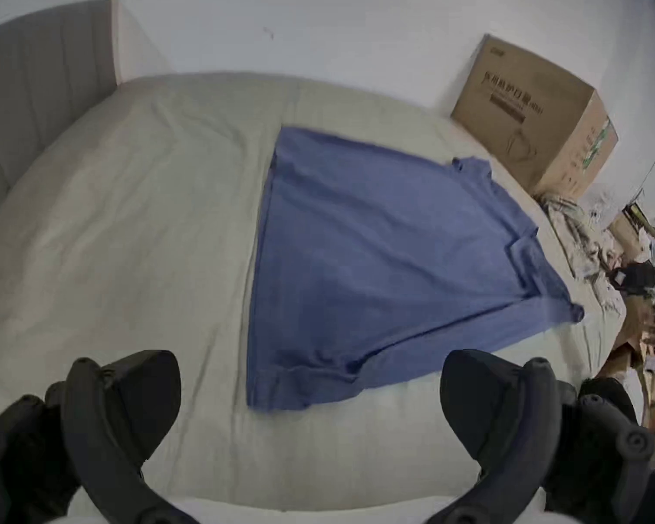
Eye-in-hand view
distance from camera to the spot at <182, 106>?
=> 431 millimetres.
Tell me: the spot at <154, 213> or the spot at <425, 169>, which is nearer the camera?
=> The spot at <154, 213>.
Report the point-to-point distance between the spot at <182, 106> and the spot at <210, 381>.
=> 579 millimetres.
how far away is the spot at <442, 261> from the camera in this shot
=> 334 millimetres.
